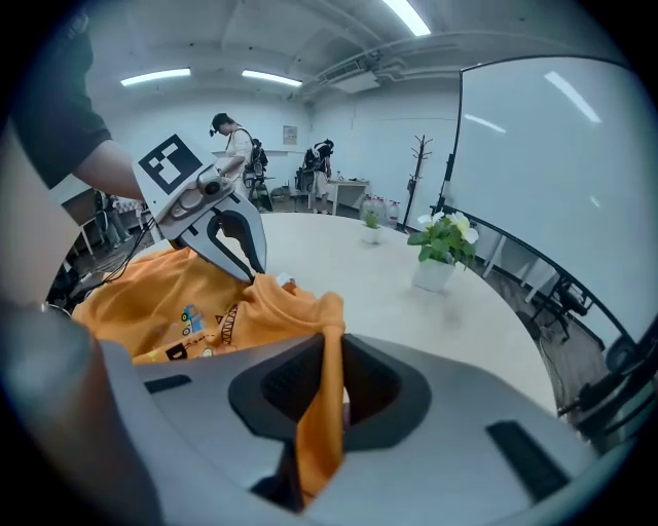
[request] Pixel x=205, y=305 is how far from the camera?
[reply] Pixel x=205, y=305 sits about 156 millimetres away.
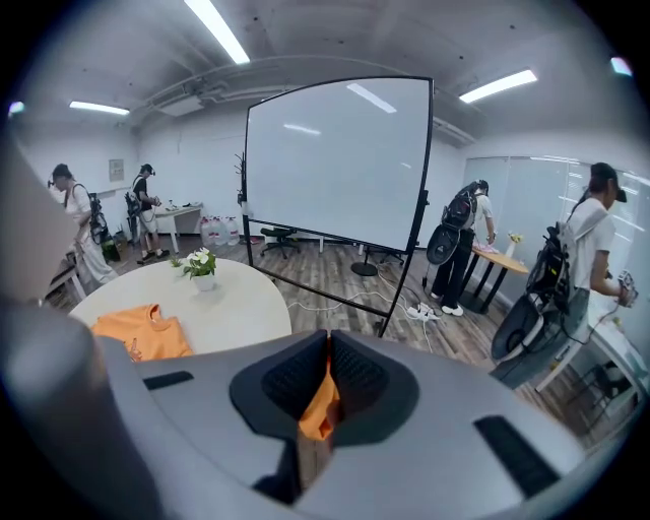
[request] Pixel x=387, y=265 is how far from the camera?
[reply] Pixel x=387, y=265 sits about 2475 millimetres away.
